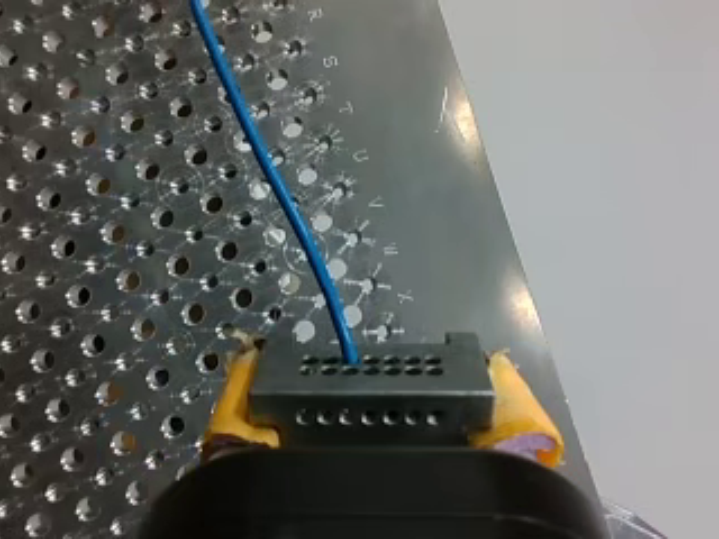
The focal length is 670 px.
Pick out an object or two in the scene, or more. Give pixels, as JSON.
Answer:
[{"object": "black connector", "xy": [371, 378]}, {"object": "blue cable", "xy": [272, 178]}]

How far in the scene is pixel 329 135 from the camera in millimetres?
275

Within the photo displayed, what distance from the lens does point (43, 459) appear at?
10.29 inches

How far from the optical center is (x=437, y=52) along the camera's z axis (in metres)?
0.279

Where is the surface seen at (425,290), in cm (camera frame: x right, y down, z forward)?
(2.7, 0.9, 27.2)

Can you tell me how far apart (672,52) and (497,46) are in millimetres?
74

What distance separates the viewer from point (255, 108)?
0.275 m

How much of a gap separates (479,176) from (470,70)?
4.5 cm

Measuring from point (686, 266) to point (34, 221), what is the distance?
266 mm

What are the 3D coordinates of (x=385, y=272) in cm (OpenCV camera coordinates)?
(1.0, 0.1, 27.2)

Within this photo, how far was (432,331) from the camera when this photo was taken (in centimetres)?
27.1

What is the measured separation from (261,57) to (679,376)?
0.217 meters

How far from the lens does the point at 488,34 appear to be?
283 mm

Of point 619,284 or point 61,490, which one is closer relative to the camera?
point 61,490

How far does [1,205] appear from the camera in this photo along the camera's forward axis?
26.9cm

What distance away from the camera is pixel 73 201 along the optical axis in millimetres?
269

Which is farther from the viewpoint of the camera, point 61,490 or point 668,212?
point 668,212
